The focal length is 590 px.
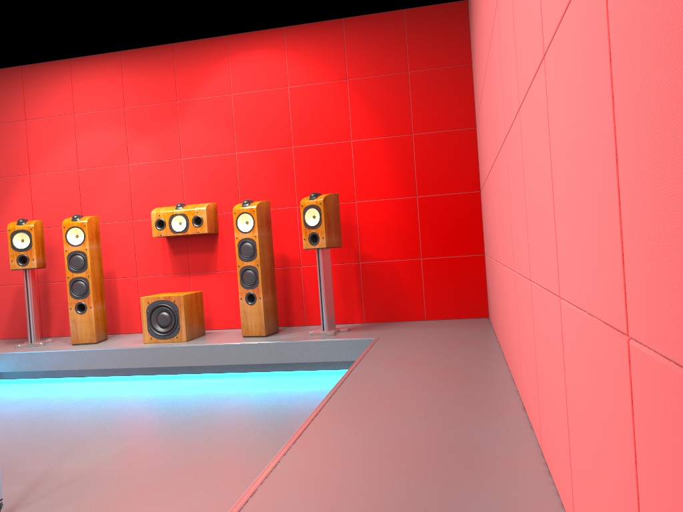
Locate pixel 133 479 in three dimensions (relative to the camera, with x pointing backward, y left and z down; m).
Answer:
(-2.42, 0.85, 0.91)

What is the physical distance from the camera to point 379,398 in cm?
246

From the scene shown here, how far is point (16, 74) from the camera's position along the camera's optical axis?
5417 mm

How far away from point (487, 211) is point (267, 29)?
2.52m

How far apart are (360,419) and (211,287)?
10.4 feet

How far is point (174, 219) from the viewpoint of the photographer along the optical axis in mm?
4912

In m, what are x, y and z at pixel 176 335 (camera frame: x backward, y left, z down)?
(-4.52, 1.26, 0.60)

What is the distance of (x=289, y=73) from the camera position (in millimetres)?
4918

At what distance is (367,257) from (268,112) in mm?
1480

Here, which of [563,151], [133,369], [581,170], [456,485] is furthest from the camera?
[133,369]

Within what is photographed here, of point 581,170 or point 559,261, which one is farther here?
point 559,261

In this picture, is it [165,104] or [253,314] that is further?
[165,104]

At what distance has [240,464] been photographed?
2.50 metres

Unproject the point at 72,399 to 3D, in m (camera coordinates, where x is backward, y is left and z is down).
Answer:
(-3.94, 1.79, 0.96)

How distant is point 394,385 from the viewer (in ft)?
8.76

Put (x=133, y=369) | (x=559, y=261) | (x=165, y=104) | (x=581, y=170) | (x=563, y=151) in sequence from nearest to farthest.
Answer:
(x=581, y=170) → (x=563, y=151) → (x=559, y=261) → (x=133, y=369) → (x=165, y=104)

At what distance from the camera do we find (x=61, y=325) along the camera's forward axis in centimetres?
540

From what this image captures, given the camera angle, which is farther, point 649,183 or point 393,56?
point 393,56

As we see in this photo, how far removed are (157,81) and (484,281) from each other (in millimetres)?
3266

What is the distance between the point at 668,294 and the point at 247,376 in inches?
155

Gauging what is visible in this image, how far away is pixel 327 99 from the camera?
486 centimetres

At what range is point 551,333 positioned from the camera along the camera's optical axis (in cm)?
138

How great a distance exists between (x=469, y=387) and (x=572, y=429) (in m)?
1.37
